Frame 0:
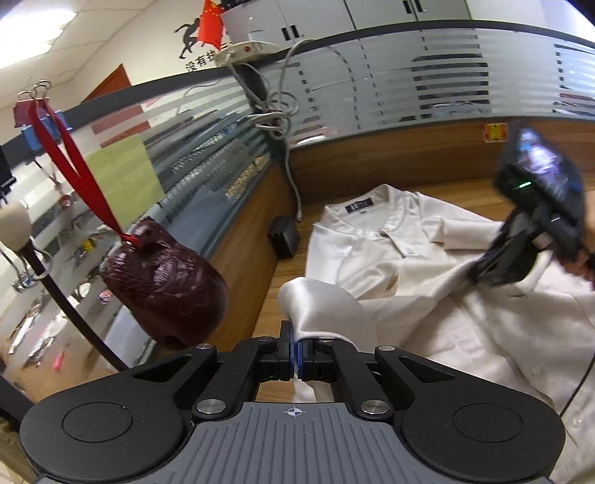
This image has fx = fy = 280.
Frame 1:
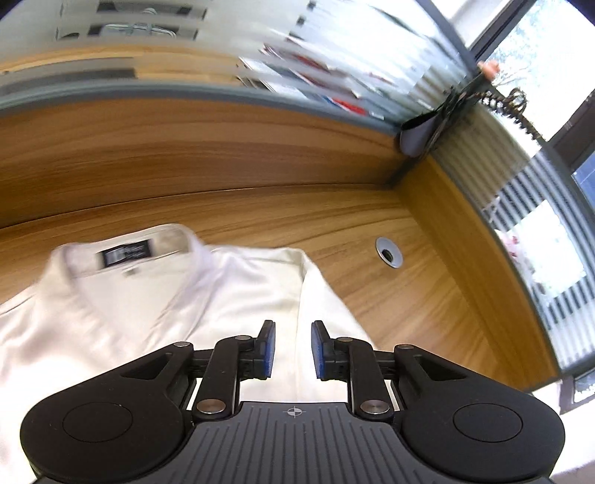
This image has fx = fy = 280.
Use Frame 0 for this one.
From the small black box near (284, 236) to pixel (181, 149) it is 21.9 centimeters.
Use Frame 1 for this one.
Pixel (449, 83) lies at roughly 32.8 centimeters from the camera.
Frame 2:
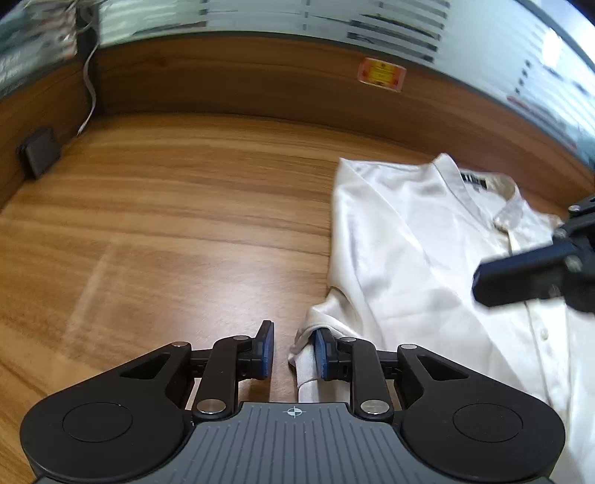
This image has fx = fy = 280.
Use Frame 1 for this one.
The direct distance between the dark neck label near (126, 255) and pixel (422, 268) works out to 44.2 centimeters.
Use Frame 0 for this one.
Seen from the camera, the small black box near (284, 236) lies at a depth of 46.0 centimeters.
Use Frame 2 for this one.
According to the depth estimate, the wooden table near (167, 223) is 20.4 centimeters from the camera.
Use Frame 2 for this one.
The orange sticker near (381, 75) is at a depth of 30.3 centimeters.
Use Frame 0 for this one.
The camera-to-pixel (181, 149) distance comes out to 31.4 centimeters.
